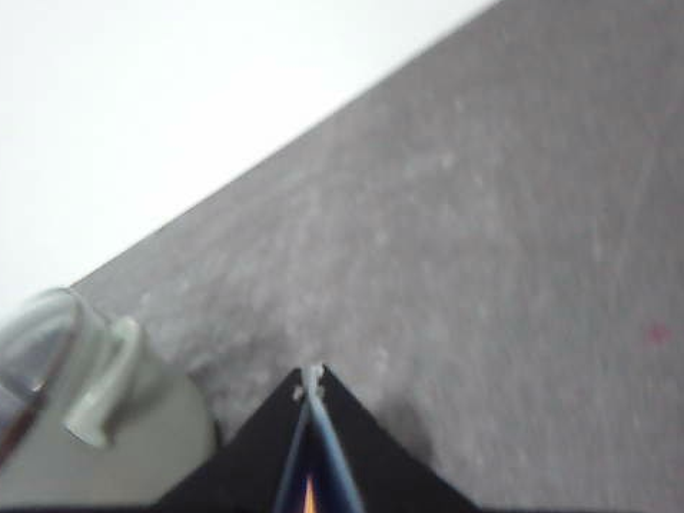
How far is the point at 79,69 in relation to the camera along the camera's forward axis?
804mm

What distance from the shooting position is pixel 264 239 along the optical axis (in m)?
0.657

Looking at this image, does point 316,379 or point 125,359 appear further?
point 125,359

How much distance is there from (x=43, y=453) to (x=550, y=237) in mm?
297

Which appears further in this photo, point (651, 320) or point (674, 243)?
point (674, 243)

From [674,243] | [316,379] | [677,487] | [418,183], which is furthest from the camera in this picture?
[418,183]

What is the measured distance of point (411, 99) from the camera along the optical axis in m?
0.674

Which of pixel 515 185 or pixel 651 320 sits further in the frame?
pixel 515 185

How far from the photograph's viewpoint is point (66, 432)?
31.8 centimetres

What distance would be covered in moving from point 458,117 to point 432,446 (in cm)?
33.3

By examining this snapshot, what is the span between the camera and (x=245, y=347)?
520mm

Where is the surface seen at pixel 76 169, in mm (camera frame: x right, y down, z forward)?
(-374, -123, 896)

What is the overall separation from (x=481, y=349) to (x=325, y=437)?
0.269m

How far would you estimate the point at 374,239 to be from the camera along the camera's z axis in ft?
1.692

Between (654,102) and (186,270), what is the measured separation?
50.4 cm

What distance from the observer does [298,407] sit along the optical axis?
107 mm

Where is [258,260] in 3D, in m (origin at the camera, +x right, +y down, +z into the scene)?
(-0.082, 0.004, 0.629)

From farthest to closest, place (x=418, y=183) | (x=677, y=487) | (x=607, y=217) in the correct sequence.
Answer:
(x=418, y=183), (x=607, y=217), (x=677, y=487)

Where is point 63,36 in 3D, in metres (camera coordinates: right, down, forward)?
(-0.341, -0.270, 0.779)

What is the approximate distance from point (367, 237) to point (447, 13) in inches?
13.58

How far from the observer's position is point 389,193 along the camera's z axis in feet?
1.820

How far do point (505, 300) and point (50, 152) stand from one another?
0.732 m

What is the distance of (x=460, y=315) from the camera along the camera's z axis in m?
0.386
